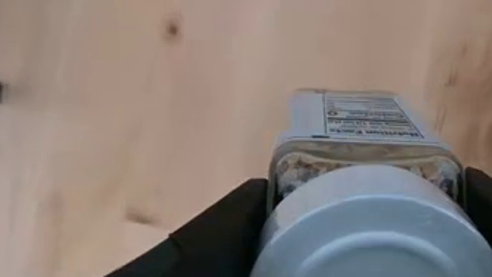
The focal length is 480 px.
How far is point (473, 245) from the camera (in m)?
0.072
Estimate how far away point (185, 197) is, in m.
0.237
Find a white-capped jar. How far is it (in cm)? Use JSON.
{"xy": [369, 238], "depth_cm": 7.2}
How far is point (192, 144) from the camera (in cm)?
23.7
